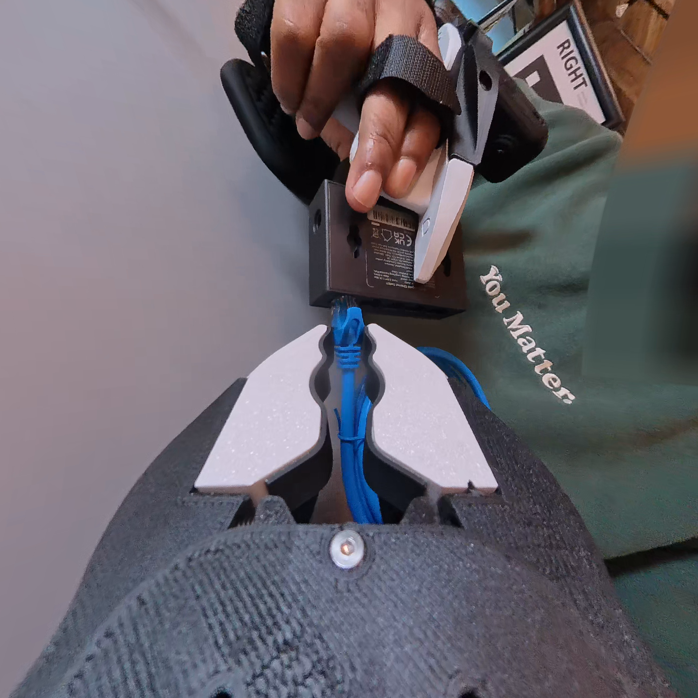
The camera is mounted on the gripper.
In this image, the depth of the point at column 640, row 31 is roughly 326.7 cm.
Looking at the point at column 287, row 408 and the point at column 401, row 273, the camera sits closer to the point at column 287, row 408.
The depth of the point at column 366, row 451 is 7.4 cm.
